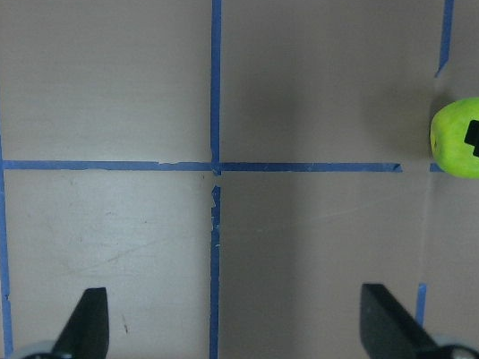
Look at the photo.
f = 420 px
the green apple at [457, 148] forward distance from tips along the tool axis	25 cm.
offset from gripper axis to the green apple at [457, 148]	23 cm right, 3 cm up.
